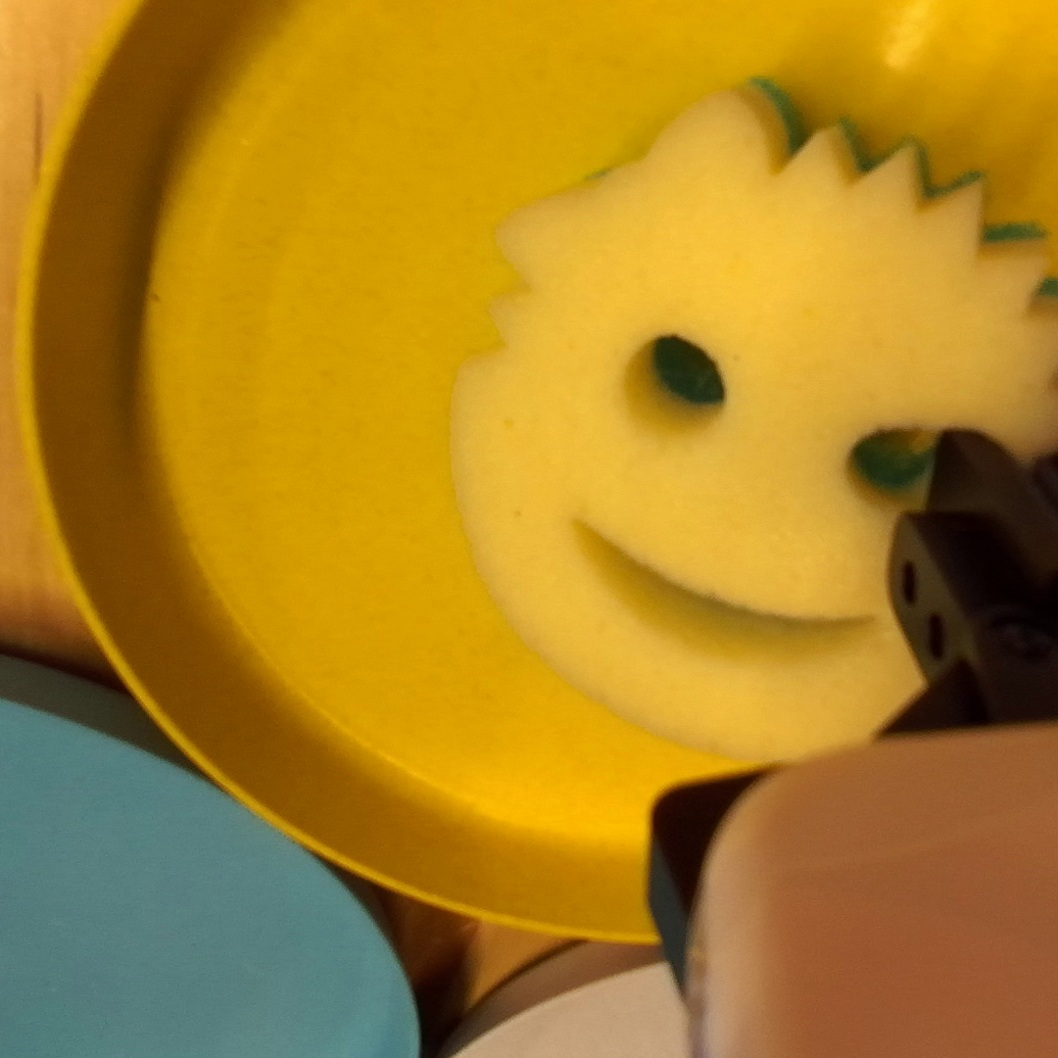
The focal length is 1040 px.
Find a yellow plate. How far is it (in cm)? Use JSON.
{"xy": [296, 590], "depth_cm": 22.6}
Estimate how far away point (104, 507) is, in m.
0.199
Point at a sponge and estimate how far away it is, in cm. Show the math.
Pixel: (720, 490)
Edge pixels: (563, 677), (916, 147)
Size in pixels = √((916 - 563)² + (677 - 147)²) = 637 px
Real size ≈ 9.9 cm
Distance from the camera = focal length · real size / size in pixels = 1040 · 9.9 / 637 = 16.2 cm
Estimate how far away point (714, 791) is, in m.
0.104
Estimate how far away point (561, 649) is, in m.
0.178
